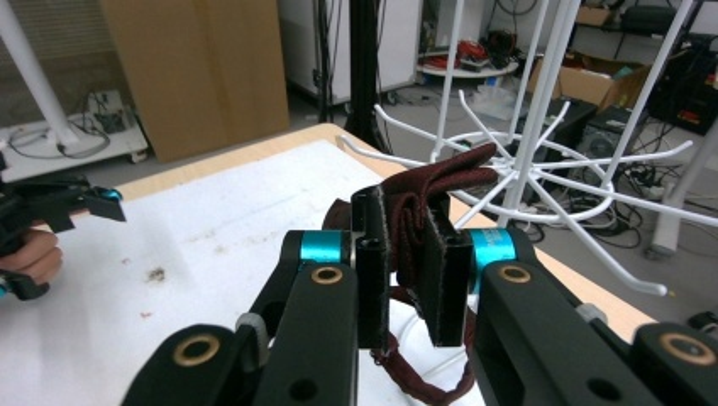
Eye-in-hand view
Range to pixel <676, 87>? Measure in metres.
Maybe 2.201 m.

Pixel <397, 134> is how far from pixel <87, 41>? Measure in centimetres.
Estimated: 175.5 cm.

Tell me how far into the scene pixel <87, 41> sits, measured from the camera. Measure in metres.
I'd estimate 1.925 m.

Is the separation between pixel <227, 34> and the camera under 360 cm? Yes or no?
Yes.

